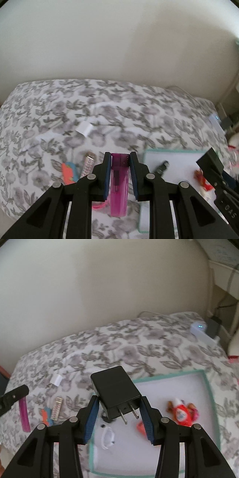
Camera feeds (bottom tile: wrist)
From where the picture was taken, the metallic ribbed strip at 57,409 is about 30 centimeters away.
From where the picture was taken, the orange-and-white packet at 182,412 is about 17 centimeters away.
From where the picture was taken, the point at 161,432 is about 6 centimeters away.
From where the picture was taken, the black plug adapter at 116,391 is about 11 centimeters away.
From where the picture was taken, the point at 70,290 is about 42 centimeters away.
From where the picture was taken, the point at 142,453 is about 18 centimeters away.
